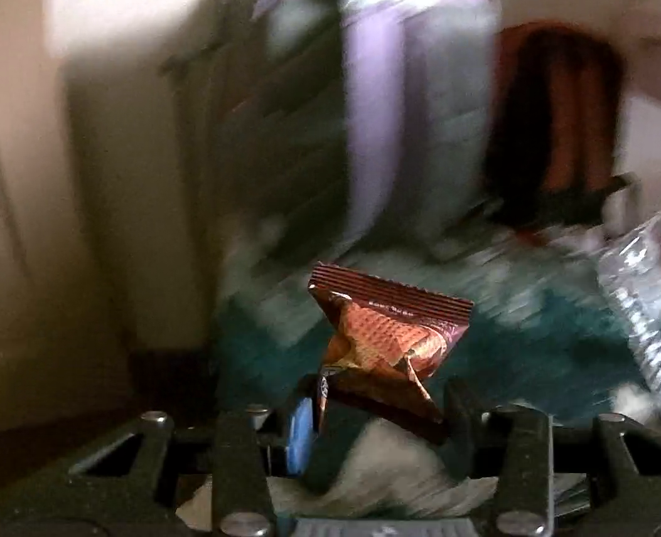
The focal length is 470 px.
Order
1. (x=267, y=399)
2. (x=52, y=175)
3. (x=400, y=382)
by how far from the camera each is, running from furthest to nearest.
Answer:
(x=52, y=175) → (x=267, y=399) → (x=400, y=382)

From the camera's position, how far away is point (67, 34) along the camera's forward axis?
568mm

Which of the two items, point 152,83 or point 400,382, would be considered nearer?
point 400,382

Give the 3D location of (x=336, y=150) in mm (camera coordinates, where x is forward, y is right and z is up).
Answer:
(508, 6, 130)

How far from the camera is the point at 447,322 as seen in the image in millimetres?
132

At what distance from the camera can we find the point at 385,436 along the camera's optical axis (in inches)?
15.95

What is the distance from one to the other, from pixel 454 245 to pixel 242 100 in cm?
34.9

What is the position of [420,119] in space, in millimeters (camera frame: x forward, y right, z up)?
(517, 101, 172)

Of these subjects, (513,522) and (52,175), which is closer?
(513,522)

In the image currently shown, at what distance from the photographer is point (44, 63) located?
0.525 m

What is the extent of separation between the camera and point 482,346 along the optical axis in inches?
19.89

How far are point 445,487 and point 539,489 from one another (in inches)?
15.30

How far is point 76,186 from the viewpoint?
2.162 feet

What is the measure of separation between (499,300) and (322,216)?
25.0 centimetres

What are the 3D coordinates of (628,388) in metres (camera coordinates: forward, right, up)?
(0.434, 0.326, -0.133)

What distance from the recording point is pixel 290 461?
0.097m

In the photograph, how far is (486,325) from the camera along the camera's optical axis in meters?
0.537

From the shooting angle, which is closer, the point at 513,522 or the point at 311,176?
the point at 513,522

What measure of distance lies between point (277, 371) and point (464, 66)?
0.414 meters

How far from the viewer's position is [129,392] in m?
0.859

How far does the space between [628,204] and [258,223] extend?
609mm

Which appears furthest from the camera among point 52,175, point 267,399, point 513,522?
point 52,175

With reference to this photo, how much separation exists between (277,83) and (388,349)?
0.438 metres
